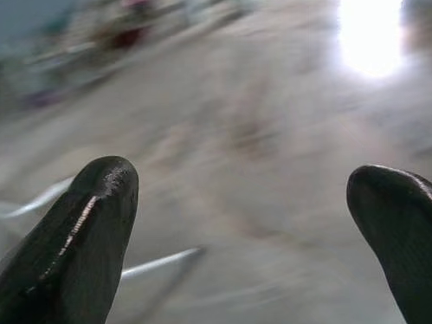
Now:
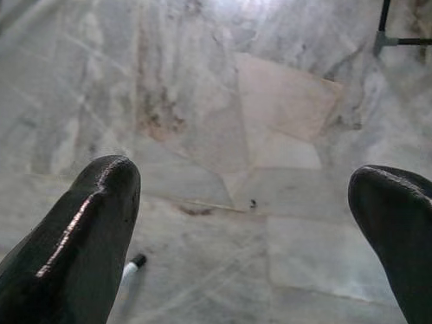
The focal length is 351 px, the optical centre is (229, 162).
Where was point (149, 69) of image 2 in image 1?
[254, 104]
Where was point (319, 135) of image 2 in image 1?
hidden
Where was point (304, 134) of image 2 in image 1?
hidden
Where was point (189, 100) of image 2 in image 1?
[280, 139]
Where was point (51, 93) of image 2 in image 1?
[169, 99]
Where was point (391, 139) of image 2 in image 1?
out of view
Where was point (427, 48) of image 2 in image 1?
out of view
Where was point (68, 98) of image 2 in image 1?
[181, 107]
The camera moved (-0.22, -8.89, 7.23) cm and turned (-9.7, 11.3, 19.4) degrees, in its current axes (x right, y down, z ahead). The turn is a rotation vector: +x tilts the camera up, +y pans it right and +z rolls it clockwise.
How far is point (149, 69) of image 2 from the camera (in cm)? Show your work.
Same point in image 1: (254, 104)
Lens distortion: small
Corrected for the turn = (254, 104) rotated by (9.7, -11.3, -19.4) degrees = (153, 47)
Parallax in y = 47 - 69 = -22 px
Pixels from centre = 47 - 162 = -115 px
Depth = (focal length * move down - pixels from centre * move ahead) / parallax = (351 * (-8.89) - (-115) * 7.23) / (-22) = (-3120.39 - (-831.45)) / (-22) = -2288.94 / (-22) = 104.0 cm
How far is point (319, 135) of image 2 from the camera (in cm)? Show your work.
Same point in image 1: hidden, so can't triangulate
Estimated depth ≈ 86.5 cm
